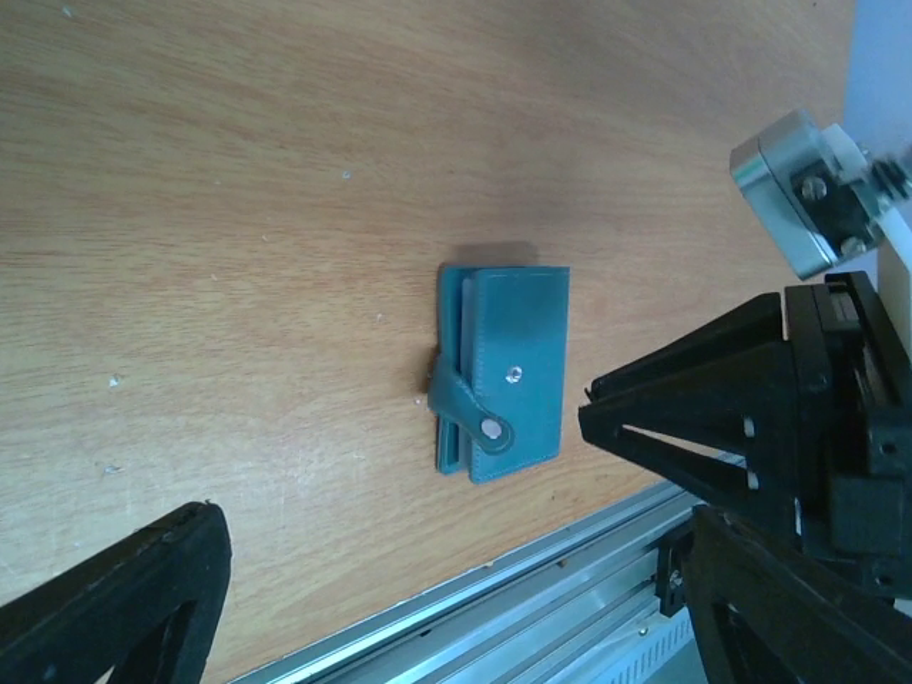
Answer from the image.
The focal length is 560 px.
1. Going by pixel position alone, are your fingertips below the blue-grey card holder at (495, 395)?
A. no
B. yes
B
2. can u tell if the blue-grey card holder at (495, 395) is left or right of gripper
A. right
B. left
A
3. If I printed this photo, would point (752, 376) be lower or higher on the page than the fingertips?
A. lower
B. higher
B
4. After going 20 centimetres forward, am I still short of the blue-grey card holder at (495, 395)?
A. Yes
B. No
B
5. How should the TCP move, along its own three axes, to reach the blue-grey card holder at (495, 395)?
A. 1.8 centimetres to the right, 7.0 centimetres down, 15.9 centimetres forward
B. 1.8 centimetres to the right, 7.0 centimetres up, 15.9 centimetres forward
A
